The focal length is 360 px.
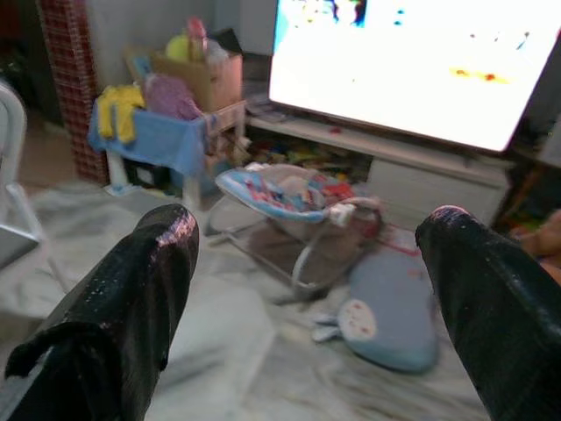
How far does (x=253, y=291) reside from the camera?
115.2 centimetres

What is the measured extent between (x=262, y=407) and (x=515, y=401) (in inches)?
35.81

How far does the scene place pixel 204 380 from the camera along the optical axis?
0.898 metres

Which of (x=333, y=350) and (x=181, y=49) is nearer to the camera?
(x=333, y=350)

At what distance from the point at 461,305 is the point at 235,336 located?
3.286 feet

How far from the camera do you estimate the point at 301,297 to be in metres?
1.142

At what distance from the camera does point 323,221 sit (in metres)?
1.046

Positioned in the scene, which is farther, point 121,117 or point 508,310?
point 121,117

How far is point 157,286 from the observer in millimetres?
74

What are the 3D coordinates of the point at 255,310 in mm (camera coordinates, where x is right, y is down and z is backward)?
(-77, 316, -1090)

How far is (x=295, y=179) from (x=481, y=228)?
1322 mm

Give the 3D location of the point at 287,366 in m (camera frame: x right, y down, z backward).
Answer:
(0.017, 0.422, -0.942)

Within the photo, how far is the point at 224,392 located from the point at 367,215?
0.767 metres

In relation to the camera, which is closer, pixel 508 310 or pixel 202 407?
pixel 508 310

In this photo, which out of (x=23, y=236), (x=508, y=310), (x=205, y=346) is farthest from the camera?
(x=205, y=346)

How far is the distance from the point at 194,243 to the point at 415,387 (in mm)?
1012

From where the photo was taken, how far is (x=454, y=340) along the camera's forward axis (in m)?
0.087

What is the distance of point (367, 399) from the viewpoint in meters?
0.884

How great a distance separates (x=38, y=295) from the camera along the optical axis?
3.455 feet

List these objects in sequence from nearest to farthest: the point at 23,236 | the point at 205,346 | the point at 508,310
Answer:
the point at 508,310
the point at 23,236
the point at 205,346

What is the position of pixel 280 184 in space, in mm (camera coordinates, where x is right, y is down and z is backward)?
(1, -83, -1325)

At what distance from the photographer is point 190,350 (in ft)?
3.153
